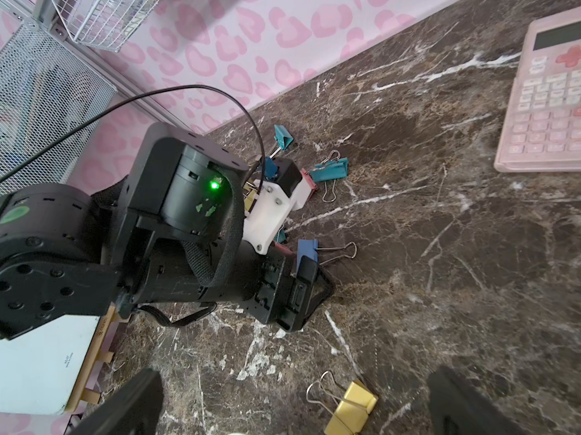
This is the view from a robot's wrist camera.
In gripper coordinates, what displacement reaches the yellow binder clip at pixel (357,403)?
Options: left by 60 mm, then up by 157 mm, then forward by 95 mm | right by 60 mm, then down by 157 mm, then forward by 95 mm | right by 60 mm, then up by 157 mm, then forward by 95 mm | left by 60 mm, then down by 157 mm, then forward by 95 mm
right by 60 mm, then down by 157 mm, then forward by 95 mm
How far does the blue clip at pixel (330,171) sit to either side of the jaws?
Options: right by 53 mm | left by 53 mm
right by 53 mm
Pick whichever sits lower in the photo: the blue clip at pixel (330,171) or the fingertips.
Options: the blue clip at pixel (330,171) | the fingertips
the fingertips
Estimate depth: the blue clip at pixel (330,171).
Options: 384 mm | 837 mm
384 mm
